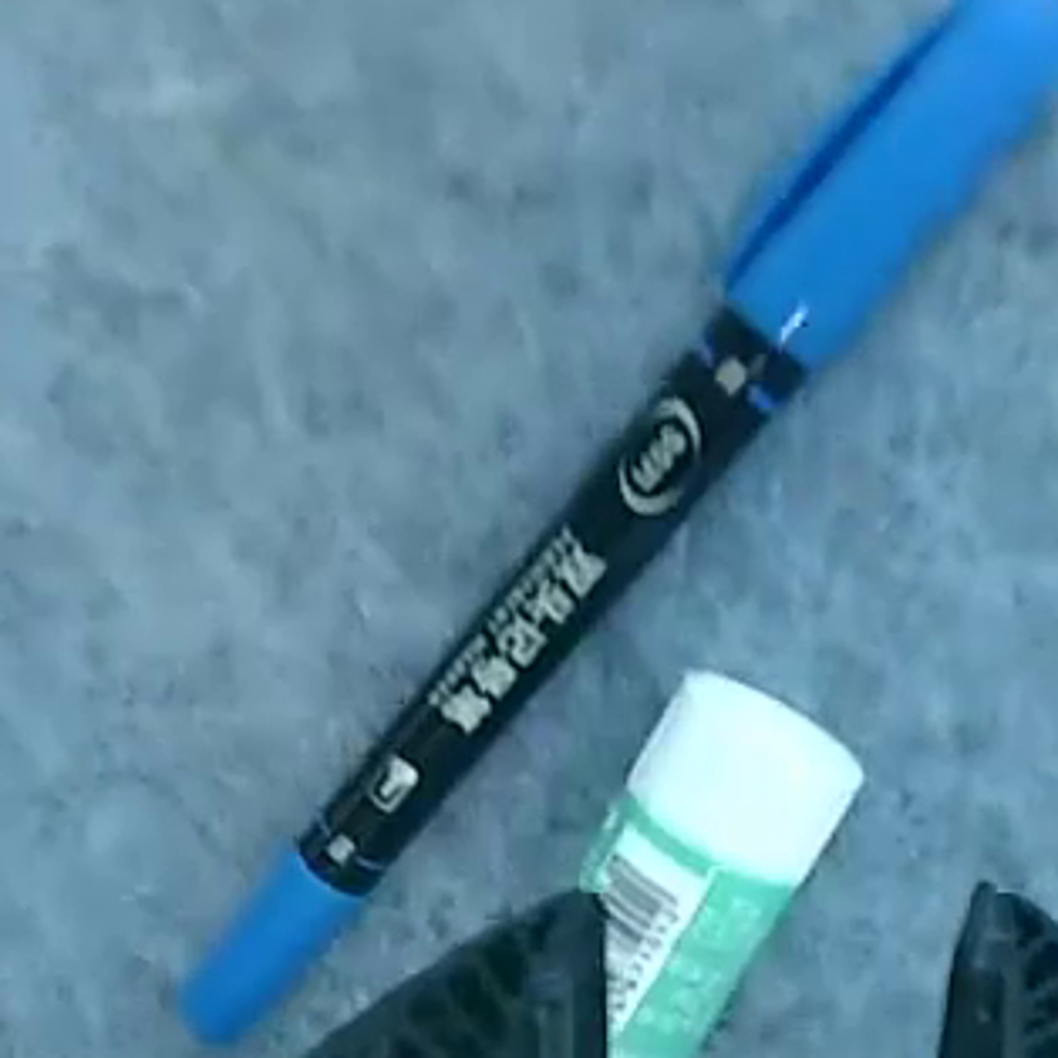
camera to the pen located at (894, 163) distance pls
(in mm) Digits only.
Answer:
148
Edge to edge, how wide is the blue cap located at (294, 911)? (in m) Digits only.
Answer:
0.010
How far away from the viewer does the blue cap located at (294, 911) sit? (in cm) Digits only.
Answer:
17.0
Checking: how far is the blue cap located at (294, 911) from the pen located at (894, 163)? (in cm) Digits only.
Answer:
10.2
